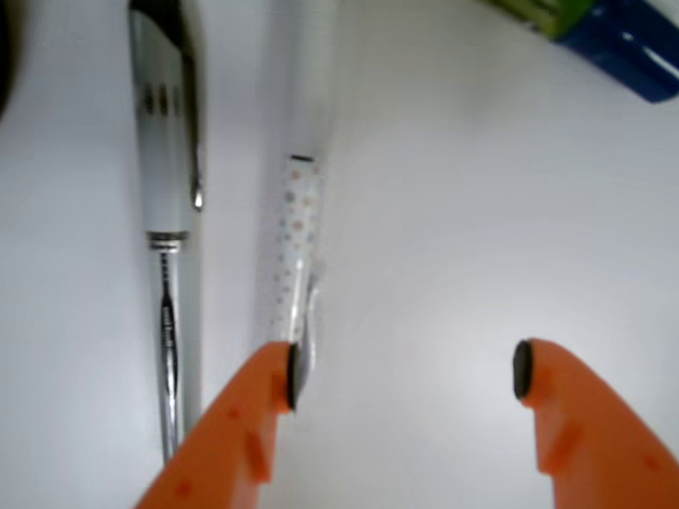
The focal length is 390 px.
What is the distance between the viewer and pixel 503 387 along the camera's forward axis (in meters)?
0.133

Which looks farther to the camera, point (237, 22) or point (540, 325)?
point (540, 325)

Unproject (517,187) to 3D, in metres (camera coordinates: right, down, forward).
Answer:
(0.051, -0.019, 0.112)

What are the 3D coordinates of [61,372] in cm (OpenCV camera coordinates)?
(-8.1, 3.5, 11.5)

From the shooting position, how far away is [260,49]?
0.096 metres

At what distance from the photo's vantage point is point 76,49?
0.304 ft

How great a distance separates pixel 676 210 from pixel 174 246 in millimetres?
147

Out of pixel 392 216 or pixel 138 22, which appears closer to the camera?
pixel 138 22

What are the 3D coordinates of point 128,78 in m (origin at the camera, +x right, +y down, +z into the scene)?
(-0.051, -0.042, 0.095)

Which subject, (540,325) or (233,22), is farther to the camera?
(540,325)

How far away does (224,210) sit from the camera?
106 millimetres

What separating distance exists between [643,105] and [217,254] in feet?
0.416

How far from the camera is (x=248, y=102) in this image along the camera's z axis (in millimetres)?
99

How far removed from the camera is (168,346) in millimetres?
105

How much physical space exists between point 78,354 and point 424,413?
0.109 metres

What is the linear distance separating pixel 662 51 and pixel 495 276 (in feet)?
0.222

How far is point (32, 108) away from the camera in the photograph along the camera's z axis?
0.312 ft

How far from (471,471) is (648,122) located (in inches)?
5.02

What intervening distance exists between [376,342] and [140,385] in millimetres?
72

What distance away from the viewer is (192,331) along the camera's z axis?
0.363 feet

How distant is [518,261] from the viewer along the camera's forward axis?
0.119 m
